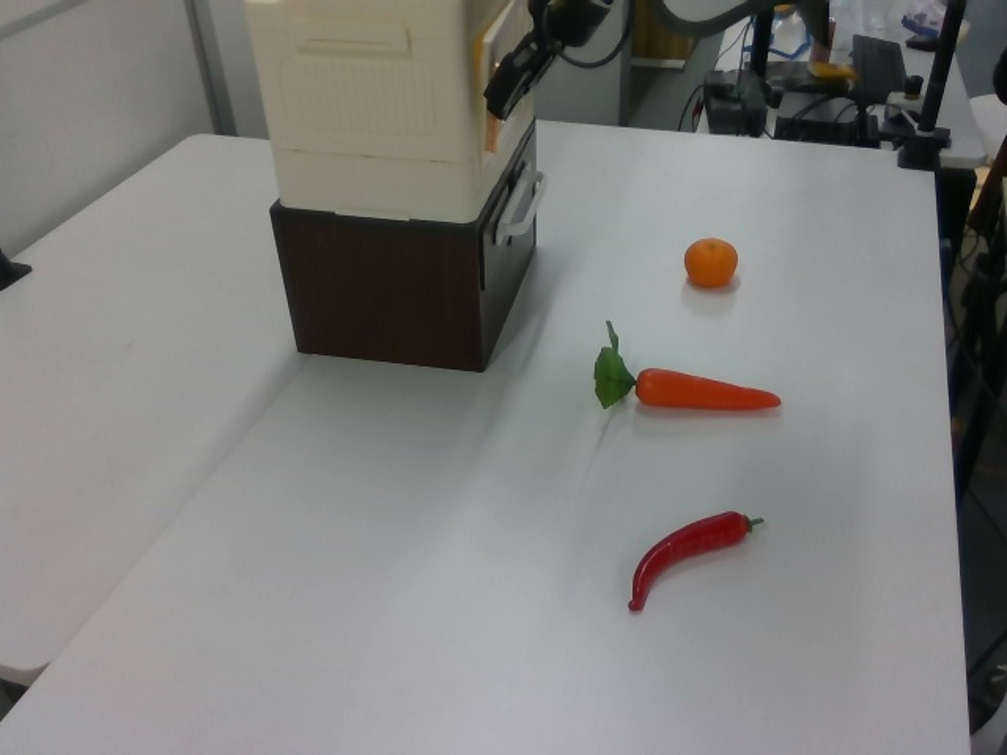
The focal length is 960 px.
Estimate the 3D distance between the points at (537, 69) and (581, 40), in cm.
5.9
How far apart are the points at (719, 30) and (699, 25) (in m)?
0.02
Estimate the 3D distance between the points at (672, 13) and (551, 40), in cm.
18.3
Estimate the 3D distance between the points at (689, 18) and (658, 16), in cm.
3.5
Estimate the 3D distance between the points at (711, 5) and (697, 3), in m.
0.01
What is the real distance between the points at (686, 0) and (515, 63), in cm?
21.5
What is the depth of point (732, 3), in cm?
81.9
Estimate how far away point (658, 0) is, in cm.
83.8
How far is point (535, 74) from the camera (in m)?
1.02
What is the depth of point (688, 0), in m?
0.82
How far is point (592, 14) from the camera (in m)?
0.96
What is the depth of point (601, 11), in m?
0.97
